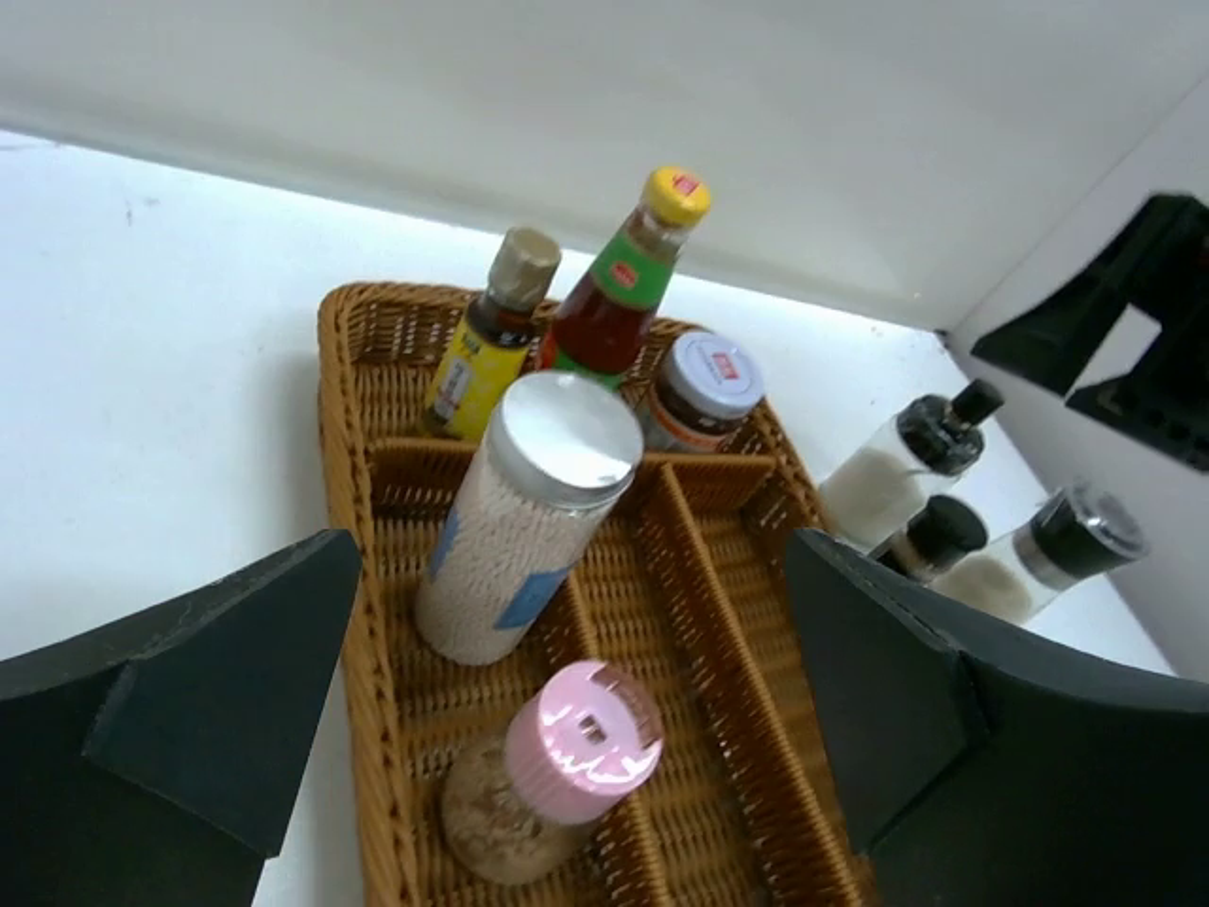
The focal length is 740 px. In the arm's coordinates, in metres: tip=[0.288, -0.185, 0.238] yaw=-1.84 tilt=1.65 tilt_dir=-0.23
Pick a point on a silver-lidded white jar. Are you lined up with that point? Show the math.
Silver-lidded white jar: pixel (560, 452)
Where the gripper would land if lowered vertically: (388, 812)
Offset right in the image ≈ 0.021 m
Offset up in the image ≈ 0.096 m
Image right, in the arm's axes = (cos(yaw), sin(yaw)) = (cos(-1.84), sin(-1.84)) = (-0.266, -0.964)
Image up, in the arm's axes = (-sin(yaw), cos(yaw)) = (0.964, -0.266)
Move = offset right × image right + offset up × image up = 0.021 × (-0.266, -0.964) + 0.096 × (0.964, -0.266) = (0.087, -0.046) m
New position = tip + move = (0.288, -0.185) + (0.087, -0.046) = (0.375, -0.231) m
Length of the move = √(0.087² + (-0.046)²) = 0.098 m
Lined up (within 0.02 m)? 0.098 ≥ 0.02, so no
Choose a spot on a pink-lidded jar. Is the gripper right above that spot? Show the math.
Pink-lidded jar: pixel (526, 792)
Where the gripper would land if lowered vertically: (388, 812)
Offset right in the image ≈ 0.040 m
Offset up in the image ≈ 0.003 m
Image right, in the arm's axes = (cos(yaw), sin(yaw)) = (cos(-1.84), sin(-1.84)) = (-0.266, -0.964)
Image up, in the arm's axes = (-sin(yaw), cos(yaw)) = (0.964, -0.266)
Move = offset right × image right + offset up × image up = 0.040 × (-0.266, -0.964) + 0.003 × (0.964, -0.266) = (-0.008, -0.039) m
New position = tip + move = (0.288, -0.185) + (-0.008, -0.039) = (0.280, -0.224) m
Length of the move = √((-0.008)² + (-0.039)²) = 0.040 m
Lined up (within 0.02 m)? 0.040 ≥ 0.02, so no
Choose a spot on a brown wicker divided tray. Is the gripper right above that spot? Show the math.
Brown wicker divided tray: pixel (673, 596)
Where the gripper would land if lowered vertically: (388, 812)
Offset right in the image ≈ 0.142 m
Offset up in the image ≈ 0.149 m
Image right, in the arm's axes = (cos(yaw), sin(yaw)) = (cos(-1.84), sin(-1.84)) = (-0.266, -0.964)
Image up, in the arm's axes = (-sin(yaw), cos(yaw)) = (0.964, -0.266)
Move = offset right × image right + offset up × image up = 0.142 × (-0.266, -0.964) + 0.149 × (0.964, -0.266) = (0.106, -0.177) m
New position = tip + move = (0.288, -0.185) + (0.106, -0.177) = (0.394, -0.362) m
Length of the move = √(0.106² + (-0.177)²) = 0.206 m
Lined up (within 0.02 m)? 0.206 ≥ 0.02, so no
